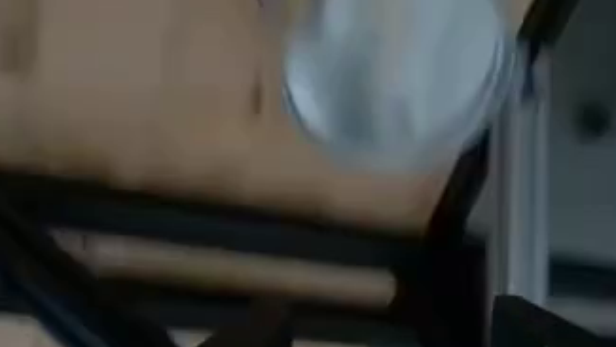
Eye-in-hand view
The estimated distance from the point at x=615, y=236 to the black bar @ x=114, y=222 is 12.0 inches.
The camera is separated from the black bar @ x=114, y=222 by 11.9 inches.
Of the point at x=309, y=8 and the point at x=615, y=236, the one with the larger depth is the point at x=615, y=236.
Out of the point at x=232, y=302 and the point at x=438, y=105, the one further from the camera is the point at x=232, y=302.
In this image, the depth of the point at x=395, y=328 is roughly 14.5 inches.
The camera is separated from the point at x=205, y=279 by 13.5 inches.
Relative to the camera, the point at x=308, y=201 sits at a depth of 13.1 inches.
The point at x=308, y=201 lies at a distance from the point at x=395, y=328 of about 4.0 inches.
